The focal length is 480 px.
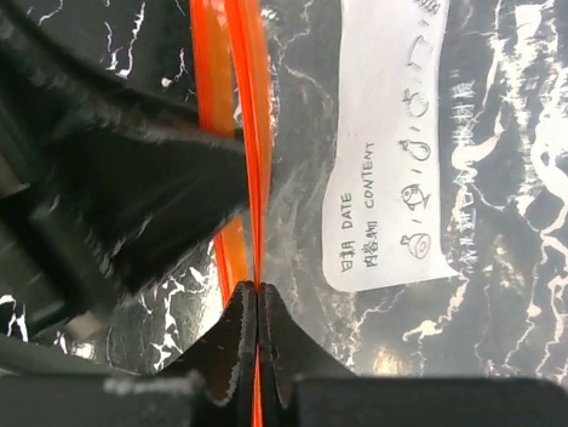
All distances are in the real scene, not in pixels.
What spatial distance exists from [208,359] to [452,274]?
0.215 metres

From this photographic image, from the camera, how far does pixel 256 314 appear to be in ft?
0.382

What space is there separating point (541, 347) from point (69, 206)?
0.829ft

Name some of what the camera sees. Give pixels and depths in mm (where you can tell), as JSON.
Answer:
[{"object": "zipper", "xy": [256, 119]}, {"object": "zip-top bag", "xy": [294, 83], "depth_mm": 287}]

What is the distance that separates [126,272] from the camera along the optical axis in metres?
0.159

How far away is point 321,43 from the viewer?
0.283 m

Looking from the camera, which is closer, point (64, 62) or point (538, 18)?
point (64, 62)

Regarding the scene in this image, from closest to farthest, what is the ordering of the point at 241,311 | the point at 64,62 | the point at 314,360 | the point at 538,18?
the point at 314,360 < the point at 241,311 < the point at 64,62 < the point at 538,18

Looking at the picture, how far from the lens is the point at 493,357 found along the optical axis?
26.8cm

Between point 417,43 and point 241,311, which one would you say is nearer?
point 241,311

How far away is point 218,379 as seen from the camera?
0.077 meters

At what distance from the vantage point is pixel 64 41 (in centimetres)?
31.9

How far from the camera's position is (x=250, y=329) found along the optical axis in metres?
0.105

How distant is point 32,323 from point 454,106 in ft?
0.767

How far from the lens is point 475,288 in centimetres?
26.9

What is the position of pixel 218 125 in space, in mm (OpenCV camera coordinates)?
(-24, -32, 174)

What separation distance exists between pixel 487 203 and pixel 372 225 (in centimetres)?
6.3

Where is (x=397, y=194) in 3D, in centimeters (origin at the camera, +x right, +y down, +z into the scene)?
(6.5, -1.1, 27.6)
